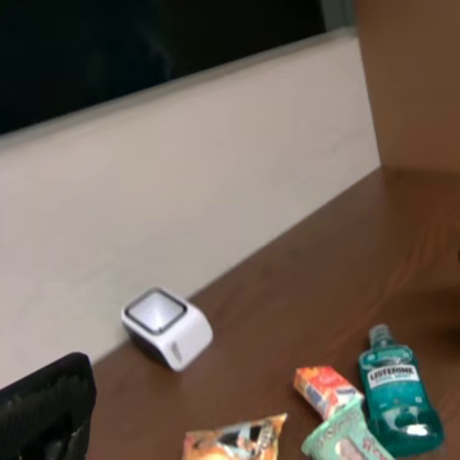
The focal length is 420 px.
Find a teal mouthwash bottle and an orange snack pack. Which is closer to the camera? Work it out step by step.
Teal mouthwash bottle: at (403, 415), depth ≈ 43.4 cm
Orange snack pack: at (329, 391), depth ≈ 48.4 cm
Comparison: 43.4 < 48.4
Closer: teal mouthwash bottle
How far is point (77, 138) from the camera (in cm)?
63.1
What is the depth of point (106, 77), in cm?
67.8
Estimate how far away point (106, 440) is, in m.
0.546
